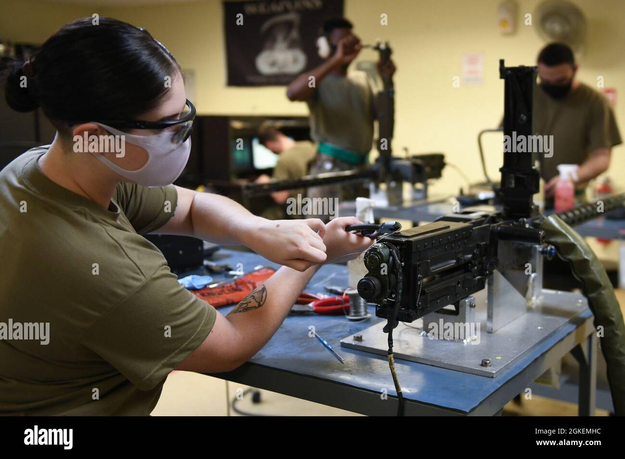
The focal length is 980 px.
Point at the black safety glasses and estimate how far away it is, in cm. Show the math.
Position in the image: (156, 125)
Opposite edges: (69, 124), (192, 122)
Apparent span = √((192 - 69)² + (124 - 122)²) = 123 px
Real span ≈ 18.2 cm
Depth = focal length · real span / apparent span = 980 · 18.2 / 123 = 145.0 cm
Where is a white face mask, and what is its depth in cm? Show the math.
Position in the image: (158, 157)
Opposite edges: (94, 153), (187, 160)
Apparent span = √((187 - 94)² + (160 - 153)²) = 93 px
Real span ≈ 13.9 cm
Depth = focal length · real span / apparent span = 980 · 13.9 / 93 = 146.5 cm
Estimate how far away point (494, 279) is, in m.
1.732
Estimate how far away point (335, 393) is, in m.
1.516
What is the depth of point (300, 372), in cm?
155.3
